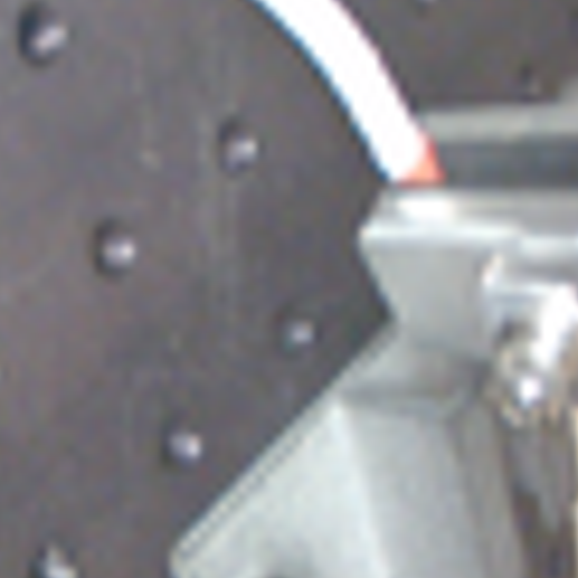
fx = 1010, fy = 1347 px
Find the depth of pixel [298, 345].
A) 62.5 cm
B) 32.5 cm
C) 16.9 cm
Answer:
C
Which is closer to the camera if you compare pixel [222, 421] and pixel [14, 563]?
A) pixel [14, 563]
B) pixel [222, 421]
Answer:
A
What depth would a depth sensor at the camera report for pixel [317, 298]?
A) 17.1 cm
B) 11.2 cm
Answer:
A
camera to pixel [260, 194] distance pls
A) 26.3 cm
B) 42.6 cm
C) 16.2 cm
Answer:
C
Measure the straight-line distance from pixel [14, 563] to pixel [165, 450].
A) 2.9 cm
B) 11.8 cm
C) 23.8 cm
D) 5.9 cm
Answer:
A
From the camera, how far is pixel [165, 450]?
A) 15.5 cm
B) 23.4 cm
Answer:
A
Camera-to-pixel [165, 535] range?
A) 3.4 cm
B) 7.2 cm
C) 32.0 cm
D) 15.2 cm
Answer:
D
